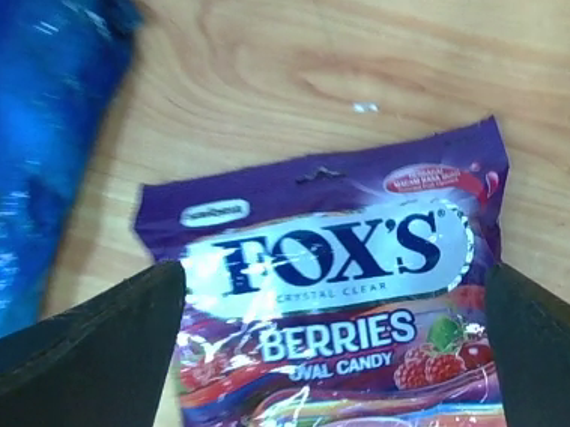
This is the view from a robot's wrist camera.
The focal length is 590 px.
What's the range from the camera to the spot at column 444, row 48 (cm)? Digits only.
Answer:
21.1
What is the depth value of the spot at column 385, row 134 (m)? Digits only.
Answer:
0.217
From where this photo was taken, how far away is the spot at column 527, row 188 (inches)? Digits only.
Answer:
8.3
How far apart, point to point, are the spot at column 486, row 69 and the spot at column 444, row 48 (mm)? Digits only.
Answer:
17
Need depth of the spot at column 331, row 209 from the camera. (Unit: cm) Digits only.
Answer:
20.2
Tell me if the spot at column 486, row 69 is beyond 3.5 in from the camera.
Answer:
yes
